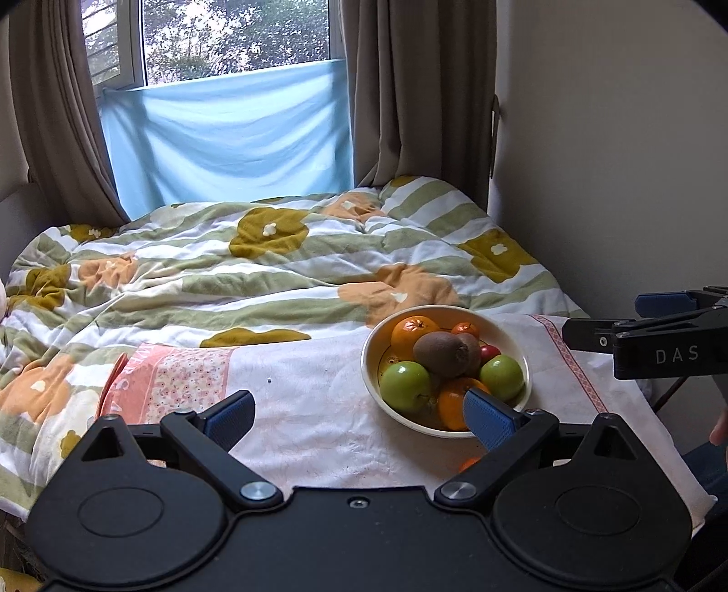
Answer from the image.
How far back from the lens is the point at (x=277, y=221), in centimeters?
The camera is separated from the point at (x=277, y=221) by 99.0 centimeters.

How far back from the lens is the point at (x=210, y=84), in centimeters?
The camera is separated from the point at (x=210, y=84) by 108.9 centimeters.

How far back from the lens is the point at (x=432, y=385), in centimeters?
The camera is separated from the point at (x=432, y=385) by 33.3 centimeters.

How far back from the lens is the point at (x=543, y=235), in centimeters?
The camera is separated from the point at (x=543, y=235) by 108.3 centimeters.

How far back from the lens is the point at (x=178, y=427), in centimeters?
The camera is separated from the point at (x=178, y=427) by 8.4 centimeters.

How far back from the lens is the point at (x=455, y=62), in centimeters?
The camera is separated from the point at (x=455, y=62) by 102.3 centimeters.

